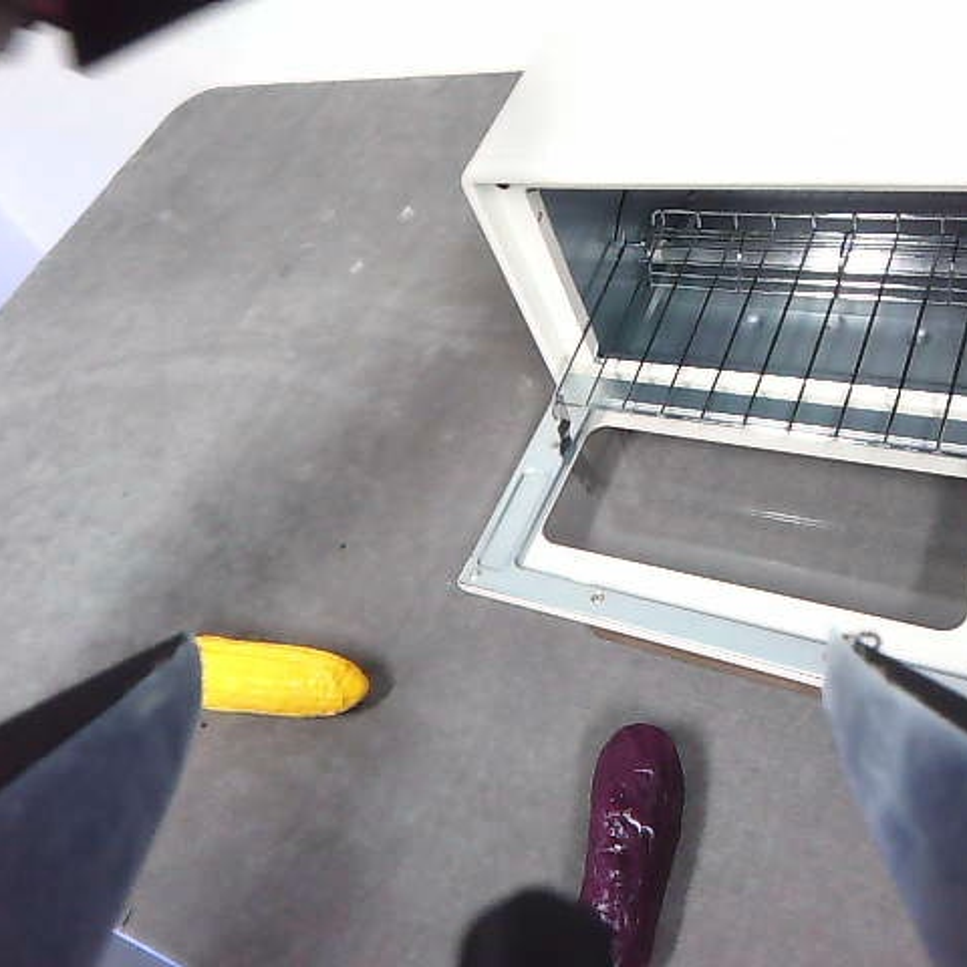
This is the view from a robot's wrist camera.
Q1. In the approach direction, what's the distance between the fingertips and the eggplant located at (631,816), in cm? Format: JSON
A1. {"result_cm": 21.3}

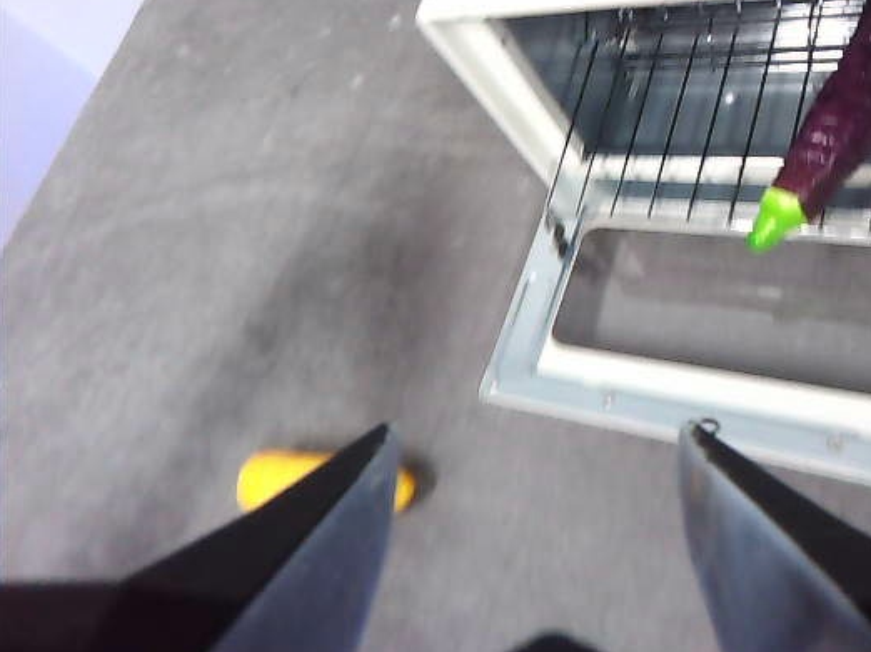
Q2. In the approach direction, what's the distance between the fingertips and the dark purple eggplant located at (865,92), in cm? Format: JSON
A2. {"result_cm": 24.1}

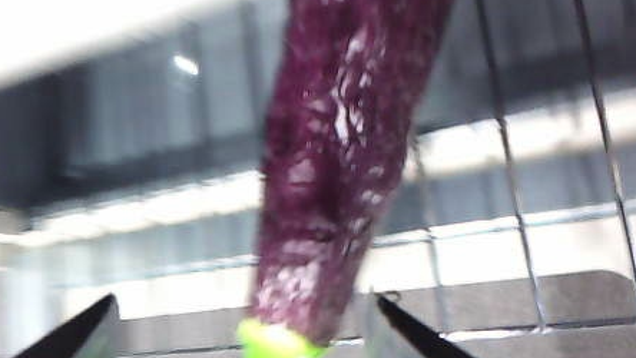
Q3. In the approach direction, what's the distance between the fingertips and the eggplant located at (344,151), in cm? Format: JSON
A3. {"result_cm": 2.6}

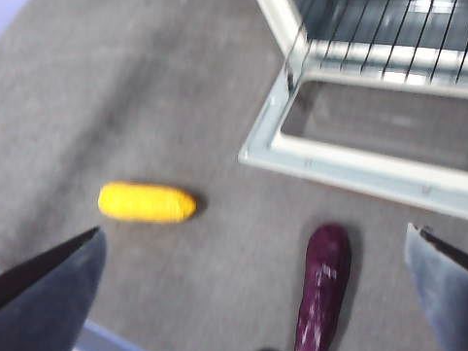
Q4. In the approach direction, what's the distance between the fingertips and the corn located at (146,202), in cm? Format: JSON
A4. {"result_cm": 33.8}

